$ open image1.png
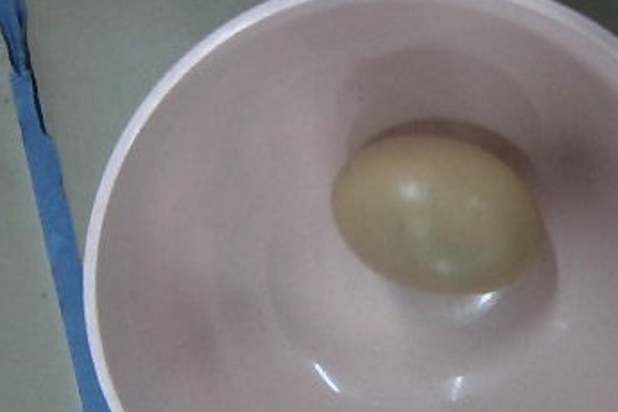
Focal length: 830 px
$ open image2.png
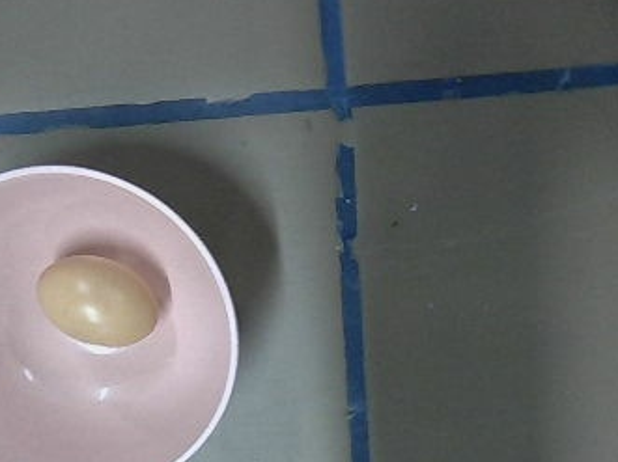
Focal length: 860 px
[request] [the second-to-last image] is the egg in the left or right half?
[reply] right
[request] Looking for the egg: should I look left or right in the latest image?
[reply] left
